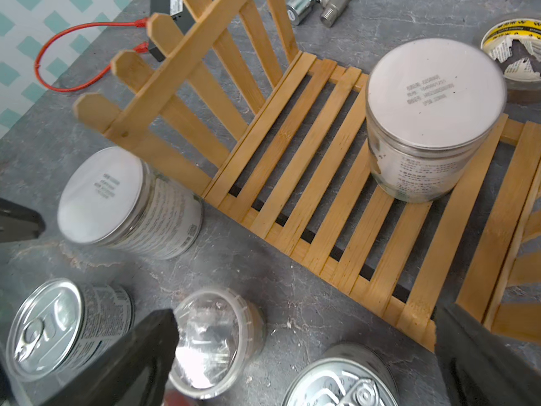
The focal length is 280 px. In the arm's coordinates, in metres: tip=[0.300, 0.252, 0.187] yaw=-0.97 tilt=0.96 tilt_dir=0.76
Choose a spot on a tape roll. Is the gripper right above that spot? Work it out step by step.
Tape roll: at (527, 50)
Going straight down, the gripper lands at: (349, 328)
Error right in the image ≈ 0.209 m
Error up in the image ≈ 0.252 m
Image right, in the arm's axes = (cos(yaw), sin(yaw)) = (cos(-0.97), sin(-0.97)) = (0.565, -0.825)
Image up, in the arm's axes = (-sin(yaw), cos(yaw)) = (0.825, 0.565)
Move = error right × image right + error up × image up = 0.209 × (0.565, -0.825) + 0.252 × (0.825, 0.565) = (0.326, -0.030) m
Target = tip + move = (0.300, 0.252) + (0.326, -0.030) = (0.626, 0.222) m
Distance to move = √(0.326² + (-0.030)²) = 0.327 m
Lined up (within 0.02 m)? 0.327 ≥ 0.02, so no
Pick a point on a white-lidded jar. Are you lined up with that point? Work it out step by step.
White-lidded jar: at (430, 102)
Going straight down, the gripper lands at: (349, 328)
Error right in the image ≈ 0.070 m
Error up in the image ≈ 0.125 m
Image right, in the arm's axes = (cos(yaw), sin(yaw)) = (cos(-0.97), sin(-0.97)) = (0.565, -0.825)
Image up, in the arm's axes = (-sin(yaw), cos(yaw)) = (0.825, 0.565)
Move = error right × image right + error up × image up = 0.070 × (0.565, -0.825) + 0.125 × (0.825, 0.565) = (0.143, 0.013) m
Target = tip + move = (0.300, 0.252) + (0.143, 0.013) = (0.443, 0.265) m
Distance to move = √(0.143² + 0.013²) = 0.144 m
Lined up (within 0.02 m)? 0.144 ≥ 0.02, so no
